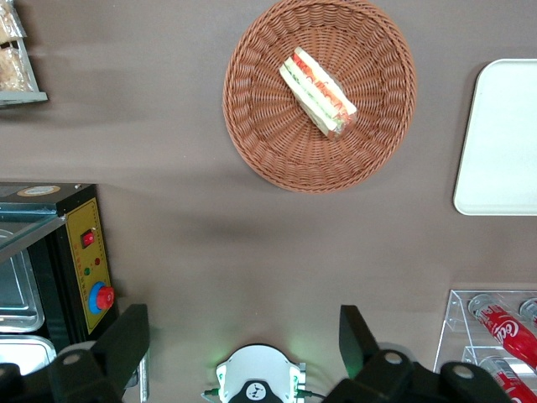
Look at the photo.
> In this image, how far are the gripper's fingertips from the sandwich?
36.8 centimeters
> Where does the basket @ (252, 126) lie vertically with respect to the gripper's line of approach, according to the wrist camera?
Up: 12.0 centimeters
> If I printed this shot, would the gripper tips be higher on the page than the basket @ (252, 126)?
No
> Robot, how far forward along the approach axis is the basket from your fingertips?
40.9 centimeters
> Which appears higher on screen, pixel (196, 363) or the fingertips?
The fingertips
